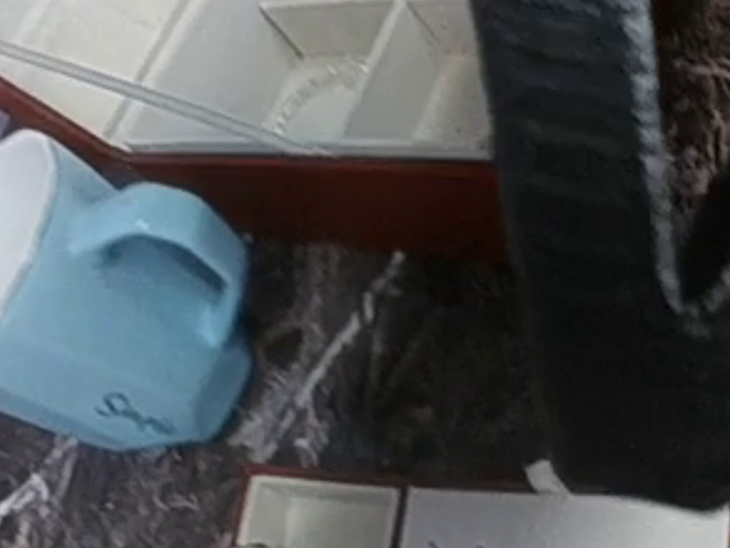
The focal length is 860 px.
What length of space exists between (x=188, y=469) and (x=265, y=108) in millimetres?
157

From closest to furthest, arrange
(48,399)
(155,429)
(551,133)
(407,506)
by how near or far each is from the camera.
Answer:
(551,133) < (407,506) < (48,399) < (155,429)

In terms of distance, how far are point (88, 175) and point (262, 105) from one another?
128 mm

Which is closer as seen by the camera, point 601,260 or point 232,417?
point 601,260

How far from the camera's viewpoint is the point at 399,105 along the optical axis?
0.309 metres

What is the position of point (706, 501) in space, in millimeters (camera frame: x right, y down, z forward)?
(26, 17, 59)

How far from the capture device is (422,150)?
0.751ft

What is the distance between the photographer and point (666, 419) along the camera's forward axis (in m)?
0.058

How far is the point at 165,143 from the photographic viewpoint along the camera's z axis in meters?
0.299

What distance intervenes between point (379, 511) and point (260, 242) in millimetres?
141

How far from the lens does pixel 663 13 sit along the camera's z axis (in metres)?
0.283

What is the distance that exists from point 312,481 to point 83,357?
0.077 meters

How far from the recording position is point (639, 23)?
0.168 ft

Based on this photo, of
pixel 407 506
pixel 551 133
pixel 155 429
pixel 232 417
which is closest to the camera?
pixel 551 133

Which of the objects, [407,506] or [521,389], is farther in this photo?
[521,389]

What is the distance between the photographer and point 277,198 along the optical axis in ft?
0.965

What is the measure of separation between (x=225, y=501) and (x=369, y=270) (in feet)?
0.316

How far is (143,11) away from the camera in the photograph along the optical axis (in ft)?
1.130

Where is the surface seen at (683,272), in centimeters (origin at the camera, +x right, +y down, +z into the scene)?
(2.4, 0.0, 6.1)

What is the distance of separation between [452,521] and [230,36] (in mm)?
228

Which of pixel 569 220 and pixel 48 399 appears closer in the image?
pixel 569 220

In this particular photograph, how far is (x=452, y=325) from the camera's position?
0.897 feet

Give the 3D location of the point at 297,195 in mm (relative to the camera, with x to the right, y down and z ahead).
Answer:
(-23, -26, 286)
